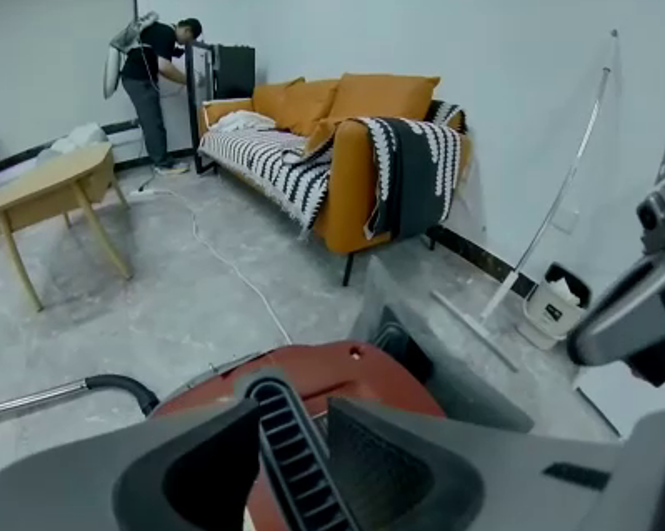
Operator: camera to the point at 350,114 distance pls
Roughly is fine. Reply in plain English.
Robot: About 1.1m.
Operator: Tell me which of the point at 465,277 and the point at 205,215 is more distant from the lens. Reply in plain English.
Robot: The point at 205,215 is the farther one.
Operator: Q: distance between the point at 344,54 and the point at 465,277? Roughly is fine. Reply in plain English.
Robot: Just about 1.4m.
